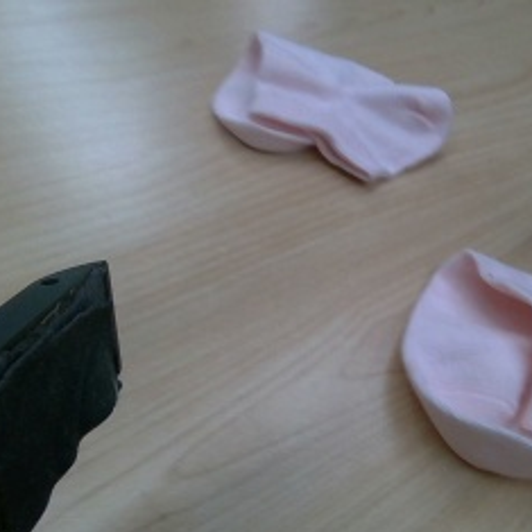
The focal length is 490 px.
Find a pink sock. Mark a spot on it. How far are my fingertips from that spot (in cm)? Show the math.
Where the fingertips would meet: pixel (350, 299), depth: about 11.2 cm
Pink sock: pixel (299, 98), depth: about 23.1 cm
Forward = object depth - fingertip depth = 23.1 - 11.2 = 11.9 cm
Right of the fingertips: about -1.2 cm
Down from the fingertips: about -8.8 cm
Distance = sqrt(forward^2 + right^2 + down^2) = sqrt(11.9^2 + (-1.2)^2 + (-8.8)^2) = 14.8 cm
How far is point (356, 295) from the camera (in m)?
0.179
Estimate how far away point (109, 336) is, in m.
0.085
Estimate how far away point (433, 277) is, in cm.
18.9
